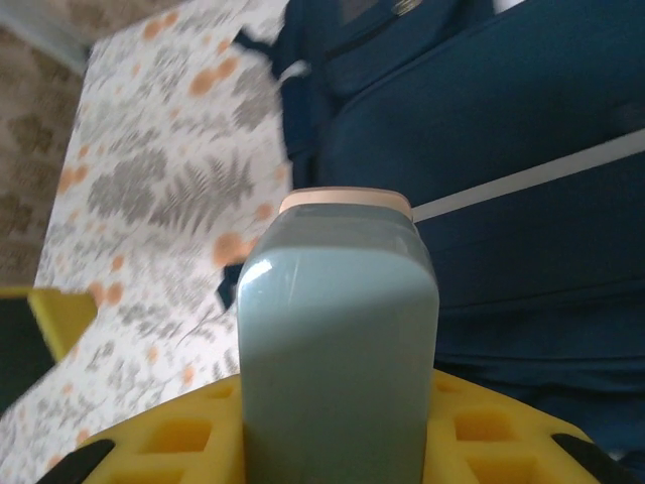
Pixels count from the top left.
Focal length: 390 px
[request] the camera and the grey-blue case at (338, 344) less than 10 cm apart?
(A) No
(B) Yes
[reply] B
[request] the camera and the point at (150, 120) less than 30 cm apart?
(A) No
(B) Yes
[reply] A
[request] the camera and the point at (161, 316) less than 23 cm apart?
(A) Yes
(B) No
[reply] B
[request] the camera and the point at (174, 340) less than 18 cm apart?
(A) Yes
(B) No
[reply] B
